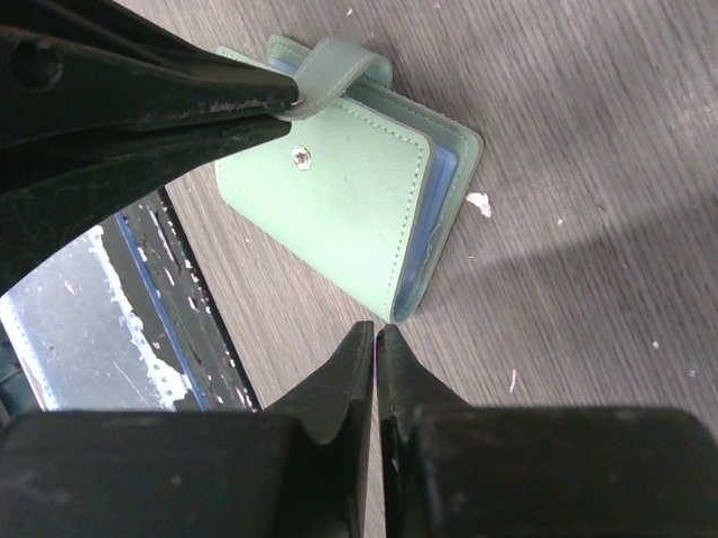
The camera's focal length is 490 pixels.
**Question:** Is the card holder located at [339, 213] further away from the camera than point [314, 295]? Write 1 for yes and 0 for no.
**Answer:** 0

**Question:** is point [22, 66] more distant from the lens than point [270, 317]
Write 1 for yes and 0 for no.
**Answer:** 0

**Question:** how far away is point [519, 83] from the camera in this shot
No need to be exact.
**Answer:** 14 cm

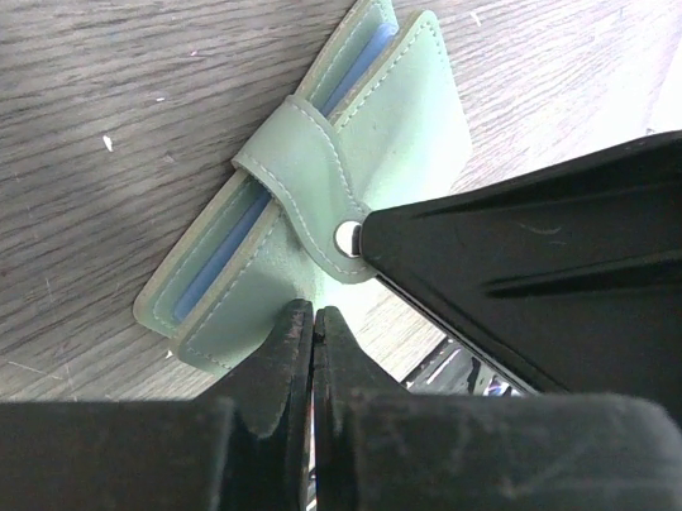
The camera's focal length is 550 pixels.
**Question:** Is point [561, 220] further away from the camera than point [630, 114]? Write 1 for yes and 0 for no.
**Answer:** 0

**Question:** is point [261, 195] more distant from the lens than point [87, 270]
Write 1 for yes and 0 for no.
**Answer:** 1

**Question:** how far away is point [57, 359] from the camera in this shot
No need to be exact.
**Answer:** 11 cm

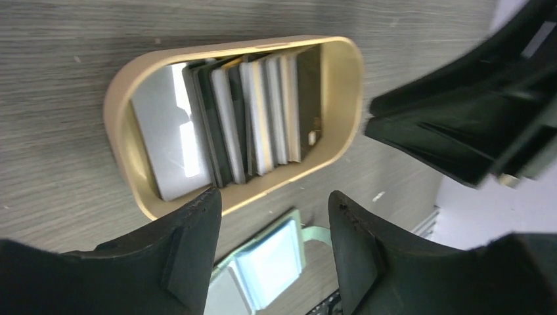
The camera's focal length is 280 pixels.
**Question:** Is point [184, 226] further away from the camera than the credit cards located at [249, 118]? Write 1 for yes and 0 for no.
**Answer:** 0

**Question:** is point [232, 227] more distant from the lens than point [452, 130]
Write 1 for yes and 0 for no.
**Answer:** 1

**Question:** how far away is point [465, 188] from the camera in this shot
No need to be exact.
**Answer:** 64 cm

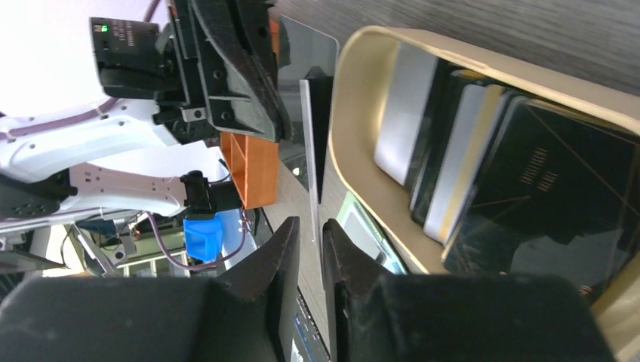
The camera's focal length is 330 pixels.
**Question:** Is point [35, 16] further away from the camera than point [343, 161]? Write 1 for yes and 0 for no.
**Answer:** 1

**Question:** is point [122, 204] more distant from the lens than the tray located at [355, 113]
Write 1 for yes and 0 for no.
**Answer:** 1

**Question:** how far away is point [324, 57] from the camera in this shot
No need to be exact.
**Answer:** 31 cm

